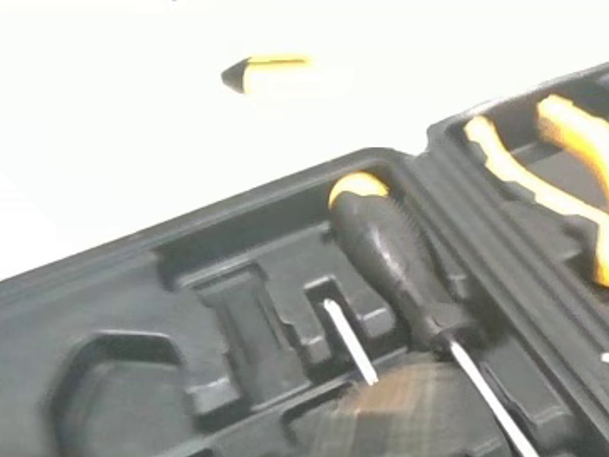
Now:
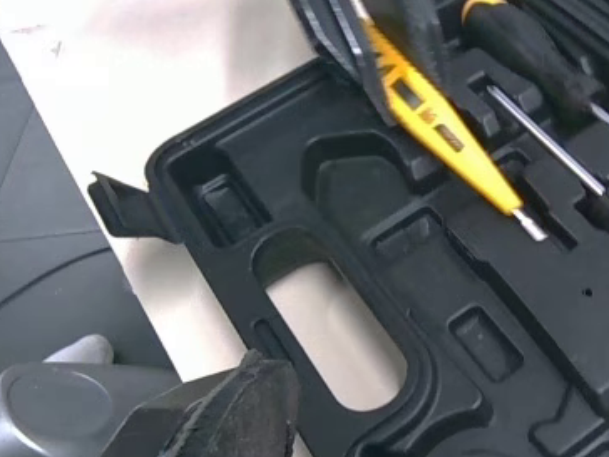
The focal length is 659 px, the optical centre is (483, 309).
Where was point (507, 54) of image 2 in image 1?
[363, 259]
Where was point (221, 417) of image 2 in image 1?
on the gripper
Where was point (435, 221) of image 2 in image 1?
out of view
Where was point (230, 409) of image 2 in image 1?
on the gripper
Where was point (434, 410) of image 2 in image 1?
out of view
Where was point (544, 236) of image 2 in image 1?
out of view
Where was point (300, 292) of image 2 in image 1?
out of view
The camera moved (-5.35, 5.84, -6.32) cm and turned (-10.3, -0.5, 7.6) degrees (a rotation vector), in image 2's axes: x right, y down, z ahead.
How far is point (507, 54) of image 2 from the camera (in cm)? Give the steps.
Same point in image 1: (363, 259)
Lens distortion: small
Corrected for the turn = (363, 259) rotated by (10.3, 0.5, -7.6) degrees = (352, 154)
Disparity in x = 352 − 507 = -155 px
Pixels from centre = 352 − 483 = -131 px
Depth = (focal length × move right − pixels from centre × move ahead) / disparity = (659 × (-5.35) − (-131) × (-6.32)) / (-155) = (-3525.65 − 827.92) / (-155) = -4353.57 / (-155) = 28.1 cm
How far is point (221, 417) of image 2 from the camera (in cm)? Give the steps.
Same point in image 1: it moves with the camera, so can't triangulate
Depth ≈ 7.2 cm
